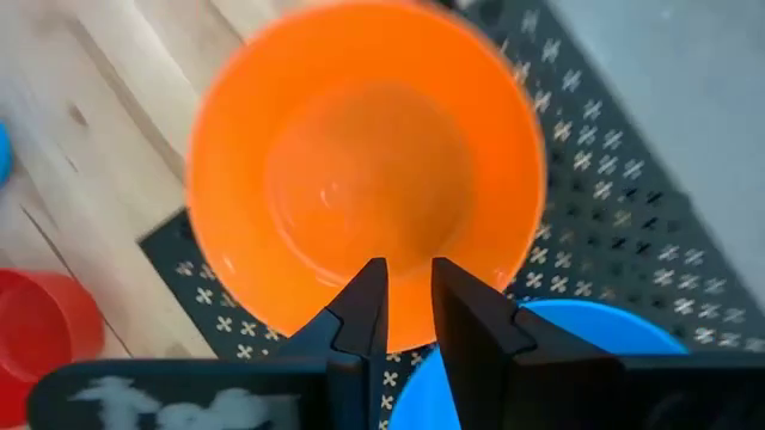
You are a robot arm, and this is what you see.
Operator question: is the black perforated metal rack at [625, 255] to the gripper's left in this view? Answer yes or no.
no
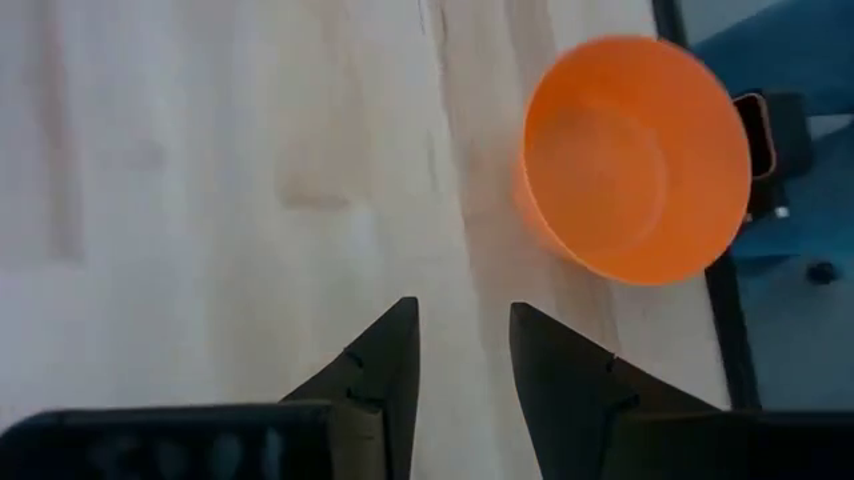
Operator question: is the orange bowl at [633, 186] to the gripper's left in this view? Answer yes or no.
no
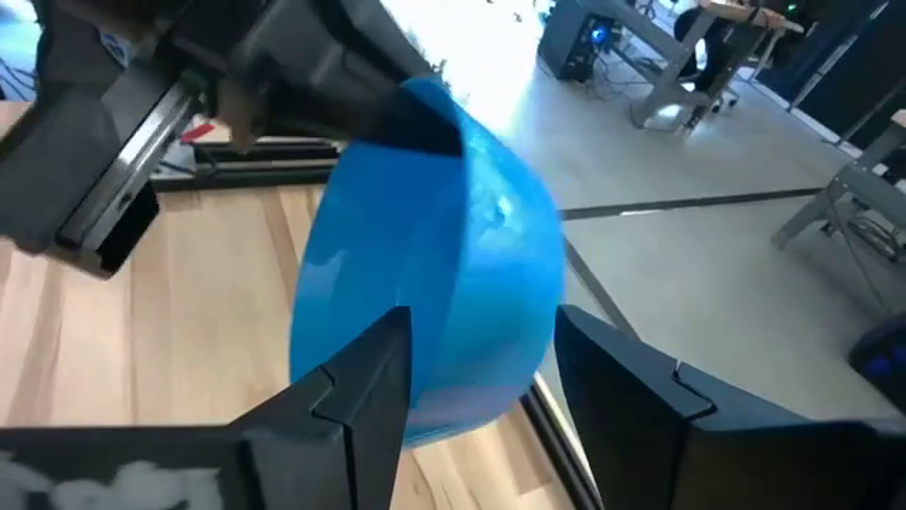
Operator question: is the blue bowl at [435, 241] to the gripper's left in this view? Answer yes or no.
yes
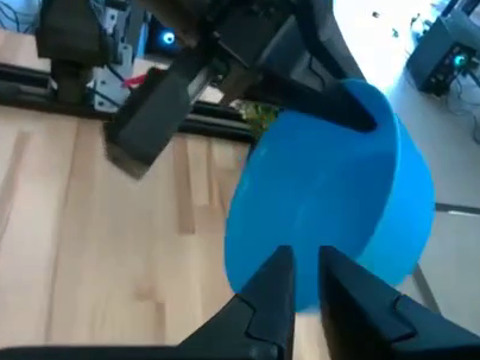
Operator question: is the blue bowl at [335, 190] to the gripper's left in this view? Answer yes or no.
no
